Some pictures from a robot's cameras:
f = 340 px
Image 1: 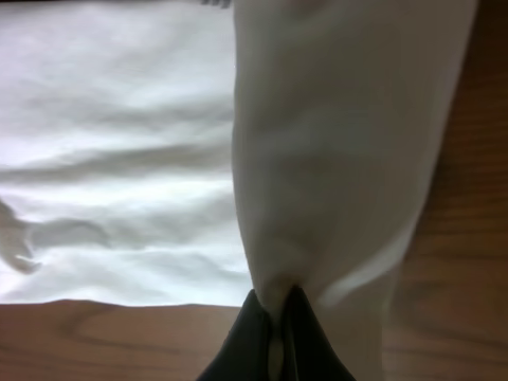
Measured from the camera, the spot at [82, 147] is 18.9 centimeters away.
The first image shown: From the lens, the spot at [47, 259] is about 22.4 centimeters away.
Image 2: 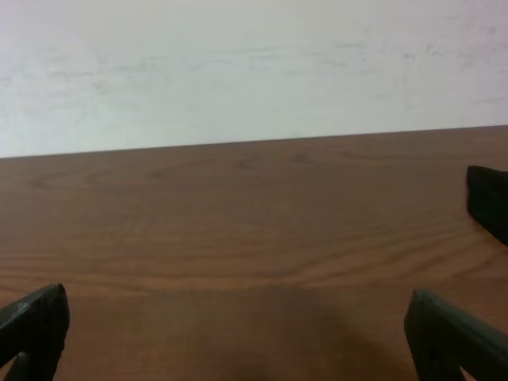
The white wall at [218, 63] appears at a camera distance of 54.5 centimeters.
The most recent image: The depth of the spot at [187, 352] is 26.6 centimeters.
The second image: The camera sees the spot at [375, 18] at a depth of 52.4 centimeters.
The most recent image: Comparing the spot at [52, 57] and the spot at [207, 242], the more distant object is the spot at [52, 57].
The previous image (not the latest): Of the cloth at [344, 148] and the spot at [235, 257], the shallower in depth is the cloth at [344, 148].
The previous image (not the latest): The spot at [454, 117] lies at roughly 15.3 centimeters from the camera.
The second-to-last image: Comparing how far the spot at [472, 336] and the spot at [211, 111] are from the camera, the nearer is the spot at [211, 111].
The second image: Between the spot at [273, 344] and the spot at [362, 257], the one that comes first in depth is the spot at [273, 344].
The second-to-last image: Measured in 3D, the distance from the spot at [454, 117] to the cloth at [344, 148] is 5.3 centimeters.
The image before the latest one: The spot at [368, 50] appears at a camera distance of 14.4 centimeters.
